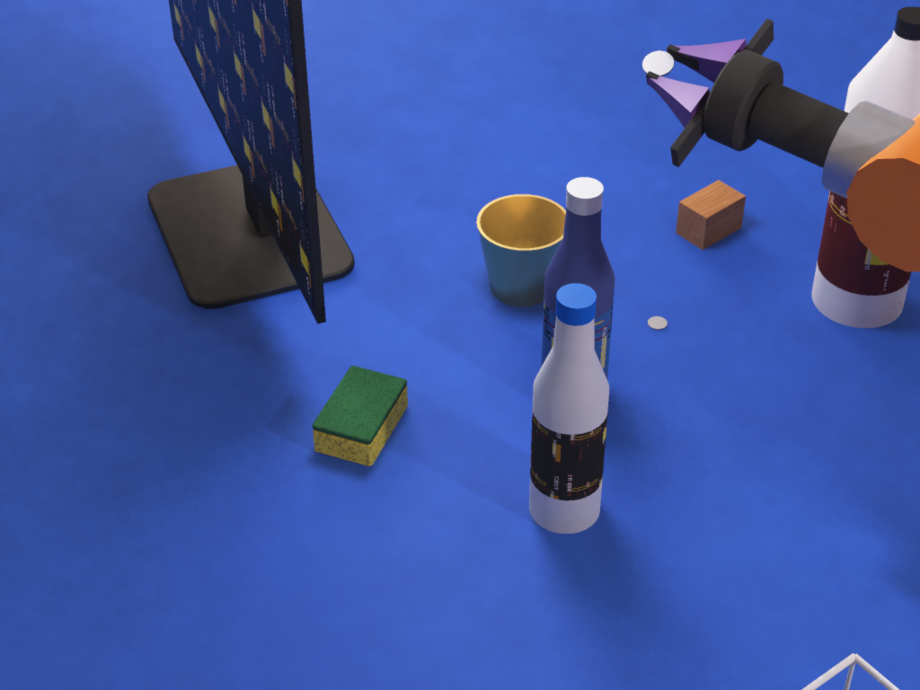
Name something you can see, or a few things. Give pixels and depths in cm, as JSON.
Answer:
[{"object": "cup", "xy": [519, 230], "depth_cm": 158.2}, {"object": "monitor", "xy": [269, 153], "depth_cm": 142.6}]

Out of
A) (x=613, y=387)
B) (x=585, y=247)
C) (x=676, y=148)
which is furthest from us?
(x=613, y=387)

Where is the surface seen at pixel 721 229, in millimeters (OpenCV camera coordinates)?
(266, -117, 1631)

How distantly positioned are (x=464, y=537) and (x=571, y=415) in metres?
0.16

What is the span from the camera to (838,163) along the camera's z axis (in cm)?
110.6

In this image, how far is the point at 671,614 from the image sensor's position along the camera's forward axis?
127.1cm

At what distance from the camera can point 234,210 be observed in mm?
1664

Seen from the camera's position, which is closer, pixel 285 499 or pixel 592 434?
pixel 592 434

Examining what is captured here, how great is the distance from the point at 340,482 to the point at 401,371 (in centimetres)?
15.0

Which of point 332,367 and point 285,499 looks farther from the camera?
point 332,367

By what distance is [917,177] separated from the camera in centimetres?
105.4

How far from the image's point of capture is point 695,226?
1619 mm

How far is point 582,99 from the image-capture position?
184.2 centimetres

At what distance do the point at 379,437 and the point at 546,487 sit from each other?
0.17 m

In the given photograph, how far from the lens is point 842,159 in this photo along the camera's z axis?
1103mm

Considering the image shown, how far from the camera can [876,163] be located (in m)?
1.07

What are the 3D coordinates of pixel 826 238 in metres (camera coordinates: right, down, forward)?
(0.344, -0.100, 1.510)

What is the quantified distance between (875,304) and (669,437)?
0.26m
